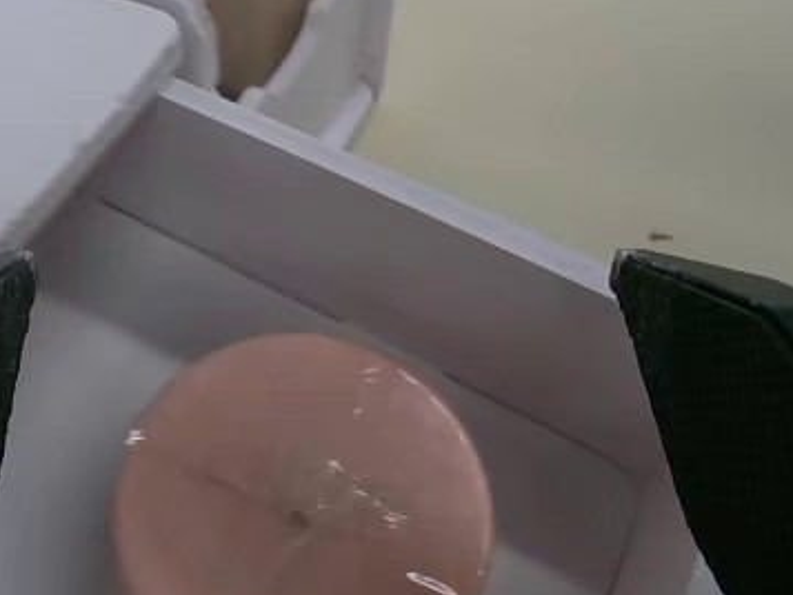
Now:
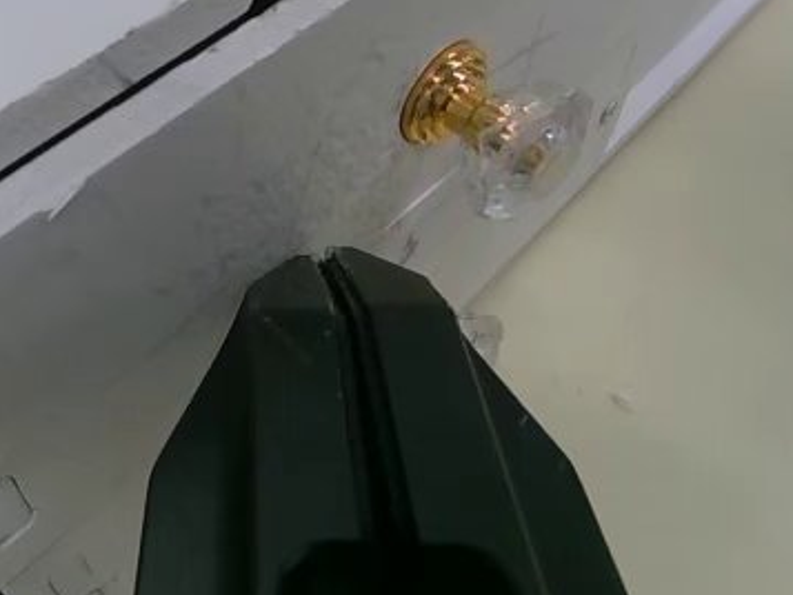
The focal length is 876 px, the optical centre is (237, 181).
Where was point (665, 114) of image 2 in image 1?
hidden
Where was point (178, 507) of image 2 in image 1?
on the gripper
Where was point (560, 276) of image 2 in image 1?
hidden
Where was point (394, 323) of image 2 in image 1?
on the gripper
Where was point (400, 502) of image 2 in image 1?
on the gripper
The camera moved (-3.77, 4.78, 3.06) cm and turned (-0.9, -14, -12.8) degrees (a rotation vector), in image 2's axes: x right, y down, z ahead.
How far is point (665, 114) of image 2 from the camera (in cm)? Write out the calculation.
Same point in image 1: hidden, so can't triangulate
Estimated depth ≈ 22.1 cm
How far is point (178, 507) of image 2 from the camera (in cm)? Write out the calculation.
Same point in image 1: it moves with the camera, so can't triangulate
Estimated depth ≈ 6.5 cm
